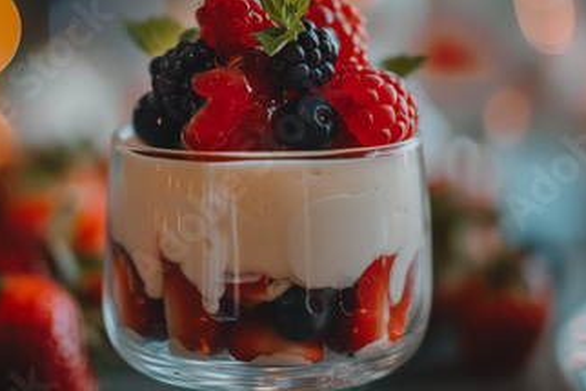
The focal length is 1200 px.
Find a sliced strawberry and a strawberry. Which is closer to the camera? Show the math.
Sliced strawberry: at (363, 310), depth: about 28.1 cm
Strawberry: at (501, 315), depth: about 36.5 cm
Depths: 28.1 < 36.5
Answer: sliced strawberry
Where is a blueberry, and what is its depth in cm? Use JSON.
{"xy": [303, 311], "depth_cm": 27.4}
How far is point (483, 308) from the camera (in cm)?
36.7
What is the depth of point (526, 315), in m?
0.366
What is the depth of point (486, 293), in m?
0.370
